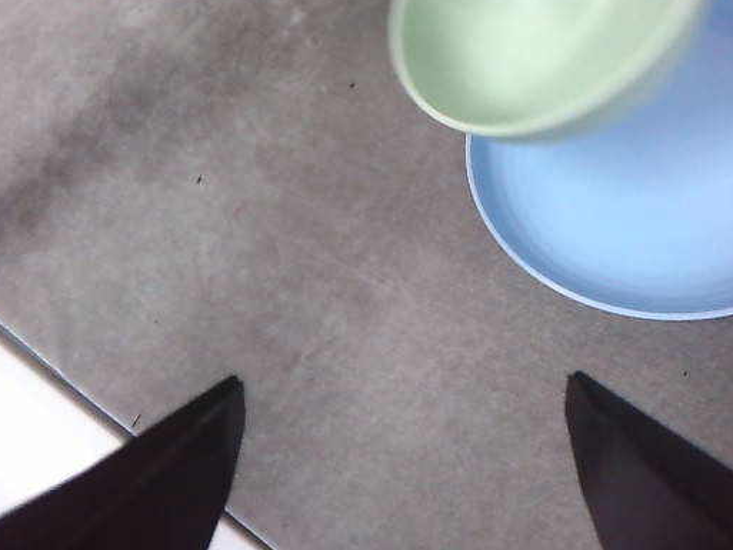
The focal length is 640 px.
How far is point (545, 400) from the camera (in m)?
0.314
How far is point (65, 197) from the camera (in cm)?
47.0
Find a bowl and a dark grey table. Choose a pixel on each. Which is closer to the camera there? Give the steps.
Bowl: pixel (549, 13), depth ~ 30.5 cm
Dark grey table: pixel (220, 215), depth ~ 41.9 cm
Comparison: 30.5 < 41.9
Closer: bowl
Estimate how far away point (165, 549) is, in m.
0.091
